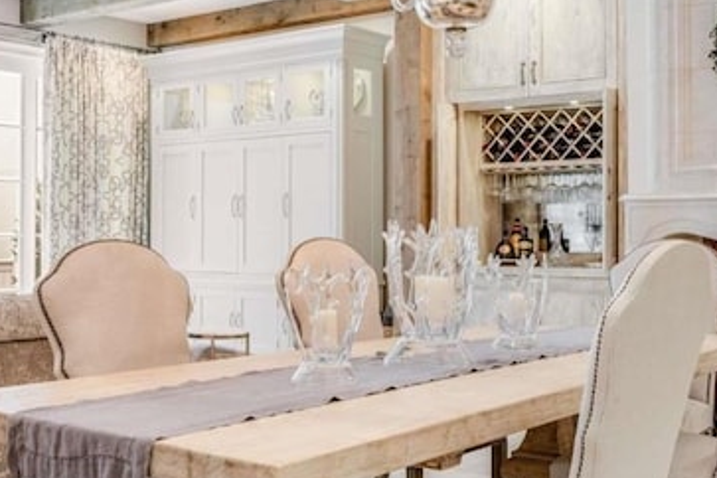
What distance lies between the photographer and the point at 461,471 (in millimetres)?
4482

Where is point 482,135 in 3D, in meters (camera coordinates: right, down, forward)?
(0.78, -0.65, 6.00)

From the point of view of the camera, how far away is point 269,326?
22.2 ft

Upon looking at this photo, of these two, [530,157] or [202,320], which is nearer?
[530,157]

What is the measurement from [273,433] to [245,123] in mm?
5554

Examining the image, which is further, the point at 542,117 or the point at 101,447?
the point at 542,117

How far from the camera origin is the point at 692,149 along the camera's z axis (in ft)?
15.8

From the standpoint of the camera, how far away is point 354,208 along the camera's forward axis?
6483 millimetres

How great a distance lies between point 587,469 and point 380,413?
417mm

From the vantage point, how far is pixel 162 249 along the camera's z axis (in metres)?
7.61

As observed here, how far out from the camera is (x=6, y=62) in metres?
7.39

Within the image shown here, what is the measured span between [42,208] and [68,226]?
0.84 ft

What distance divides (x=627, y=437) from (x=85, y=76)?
22.0ft

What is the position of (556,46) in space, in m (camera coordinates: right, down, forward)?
(1.12, -1.09, 5.38)

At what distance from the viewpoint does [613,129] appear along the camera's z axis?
17.0 feet

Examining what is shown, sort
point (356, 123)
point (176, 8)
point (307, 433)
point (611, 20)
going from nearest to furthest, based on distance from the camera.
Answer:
point (307, 433) < point (611, 20) < point (356, 123) < point (176, 8)

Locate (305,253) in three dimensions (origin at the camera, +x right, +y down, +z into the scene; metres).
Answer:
(-0.18, 0.05, 3.24)

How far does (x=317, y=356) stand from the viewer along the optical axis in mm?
2285

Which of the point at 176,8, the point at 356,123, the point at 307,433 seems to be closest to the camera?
the point at 307,433

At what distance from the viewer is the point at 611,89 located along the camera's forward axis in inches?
203

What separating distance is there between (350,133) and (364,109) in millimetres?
271

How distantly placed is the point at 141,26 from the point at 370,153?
2782mm
